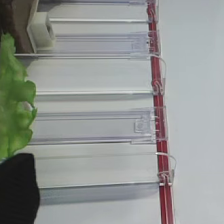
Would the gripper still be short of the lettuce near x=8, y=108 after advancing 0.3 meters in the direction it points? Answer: no
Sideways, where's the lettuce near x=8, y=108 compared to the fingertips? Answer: left 0.113 meters
